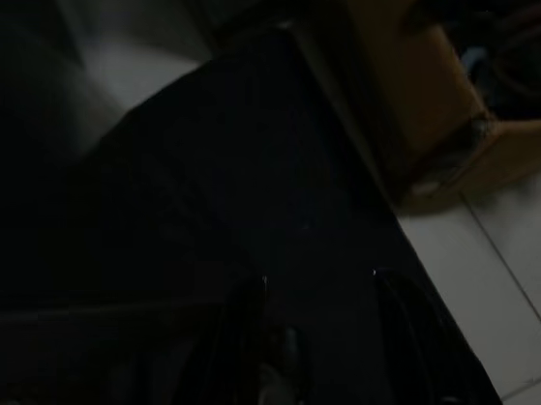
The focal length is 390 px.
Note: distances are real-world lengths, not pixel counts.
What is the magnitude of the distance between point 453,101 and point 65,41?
80.9 cm

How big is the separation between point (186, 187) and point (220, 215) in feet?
0.259

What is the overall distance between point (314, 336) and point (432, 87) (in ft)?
1.316

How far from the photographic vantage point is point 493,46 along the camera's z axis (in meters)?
0.404

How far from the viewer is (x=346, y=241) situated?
0.623 metres

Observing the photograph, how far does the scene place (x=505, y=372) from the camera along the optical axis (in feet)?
1.865

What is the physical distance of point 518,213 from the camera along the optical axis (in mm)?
615

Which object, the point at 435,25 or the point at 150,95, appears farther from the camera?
the point at 150,95

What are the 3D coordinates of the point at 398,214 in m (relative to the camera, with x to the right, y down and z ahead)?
(0.207, 0.019, 0.628)

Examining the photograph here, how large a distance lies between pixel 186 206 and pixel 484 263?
1.612ft

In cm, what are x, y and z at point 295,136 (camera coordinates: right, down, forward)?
(4.3, -11.1, 66.6)

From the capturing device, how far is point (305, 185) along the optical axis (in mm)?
647

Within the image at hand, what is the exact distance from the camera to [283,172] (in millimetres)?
654

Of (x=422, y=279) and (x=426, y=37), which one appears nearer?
(x=426, y=37)

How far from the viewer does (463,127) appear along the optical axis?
1.148 ft

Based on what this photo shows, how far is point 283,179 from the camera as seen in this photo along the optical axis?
0.652 metres

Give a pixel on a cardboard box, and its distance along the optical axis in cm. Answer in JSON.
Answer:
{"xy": [431, 97], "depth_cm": 36.9}
